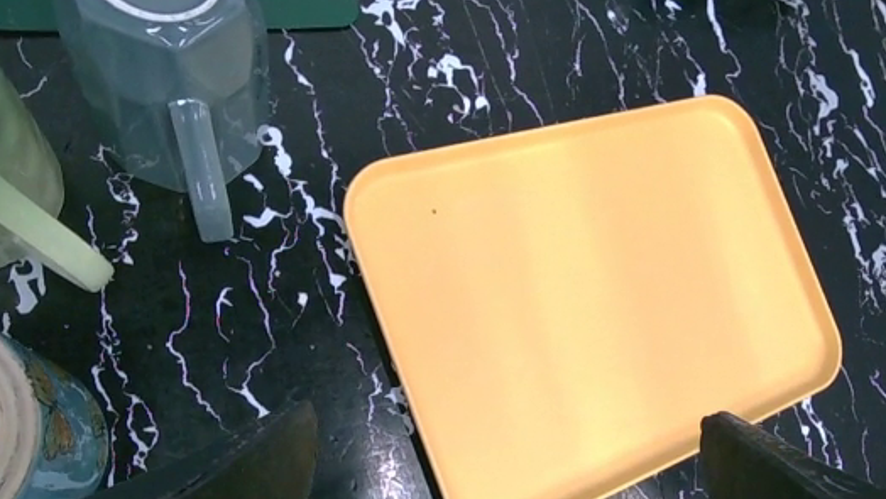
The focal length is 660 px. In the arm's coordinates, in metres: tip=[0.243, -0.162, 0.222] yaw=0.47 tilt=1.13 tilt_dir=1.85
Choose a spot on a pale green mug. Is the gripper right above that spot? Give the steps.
Pale green mug: at (19, 180)
Spot straight below the gripper: (361, 462)
Error right in the picture ≈ -0.151 m
Error up in the picture ≈ 0.104 m
Picture right, in the arm's axes = (cos(yaw), sin(yaw)) = (cos(0.47), sin(0.47)) = (0.892, 0.453)
Picture up, in the arm's axes = (-sin(yaw), cos(yaw)) = (-0.453, 0.892)
Move = error right × picture right + error up × picture up = -0.151 × (0.892, 0.453) + 0.104 × (-0.453, 0.892) = (-0.182, 0.024) m
Goal = tip + move = (0.243, -0.162) + (-0.182, 0.024) = (0.061, -0.138) m
Length of the move = √((-0.182)² + 0.024²) = 0.184 m
Lined up (within 0.02 m)? 0.184 ≥ 0.02, so no
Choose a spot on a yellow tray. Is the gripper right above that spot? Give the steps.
Yellow tray: at (594, 283)
Spot straight below the gripper: (361, 462)
Error right in the picture ≈ 0.135 m
Error up in the picture ≈ 0.113 m
Picture right, in the arm's axes = (cos(yaw), sin(yaw)) = (cos(0.47), sin(0.47)) = (0.892, 0.453)
Picture up, in the arm's axes = (-sin(yaw), cos(yaw)) = (-0.453, 0.892)
Move = error right × picture right + error up × picture up = 0.135 × (0.892, 0.453) + 0.113 × (-0.453, 0.892) = (0.069, 0.162) m
Goal = tip + move = (0.243, -0.162) + (0.069, 0.162) = (0.312, 0.000) m
Length of the move = √(0.069² + 0.162²) = 0.176 m
Lined up (within 0.02 m)? 0.176 ≥ 0.02, so no
